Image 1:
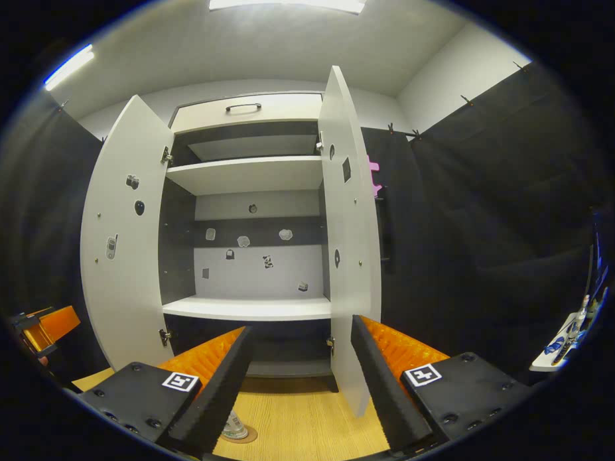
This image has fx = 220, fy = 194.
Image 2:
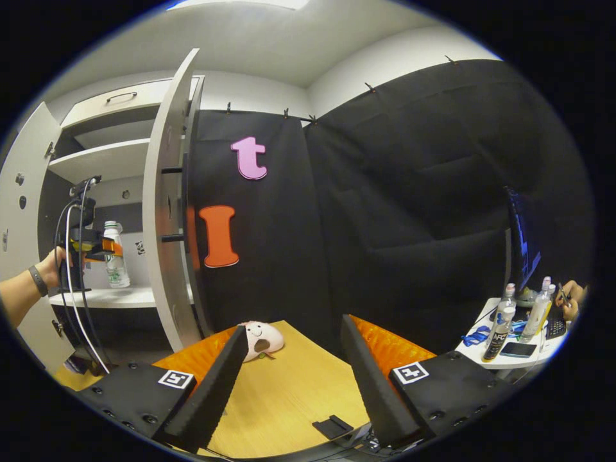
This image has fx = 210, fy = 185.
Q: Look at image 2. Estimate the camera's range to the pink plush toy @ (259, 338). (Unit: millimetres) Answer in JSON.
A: {"estimate_mm": 586}
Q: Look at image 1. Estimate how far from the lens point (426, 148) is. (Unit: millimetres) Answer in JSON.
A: {"estimate_mm": 1108}
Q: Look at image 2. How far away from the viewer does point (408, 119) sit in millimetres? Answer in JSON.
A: {"estimate_mm": 784}
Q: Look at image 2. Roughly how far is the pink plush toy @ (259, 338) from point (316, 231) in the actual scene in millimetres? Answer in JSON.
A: {"estimate_mm": 685}
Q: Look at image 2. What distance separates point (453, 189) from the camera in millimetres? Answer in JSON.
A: {"estimate_mm": 686}
